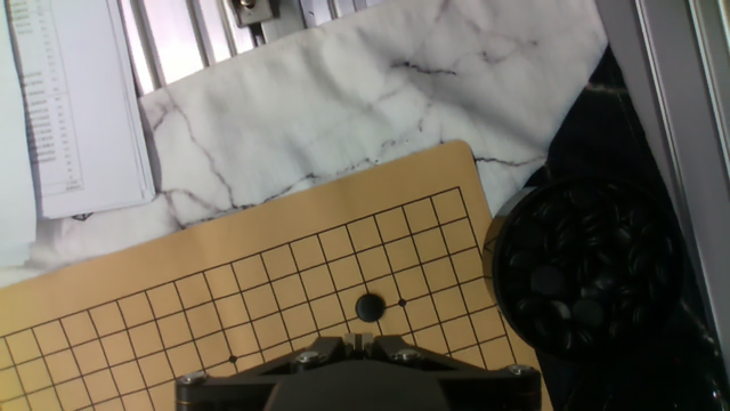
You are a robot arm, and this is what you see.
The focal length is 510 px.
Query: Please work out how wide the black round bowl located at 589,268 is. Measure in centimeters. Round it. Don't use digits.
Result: thirteen centimetres
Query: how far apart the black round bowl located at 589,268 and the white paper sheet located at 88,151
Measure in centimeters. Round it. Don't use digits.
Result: thirty-seven centimetres
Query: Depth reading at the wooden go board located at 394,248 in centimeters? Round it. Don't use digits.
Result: thirty-nine centimetres
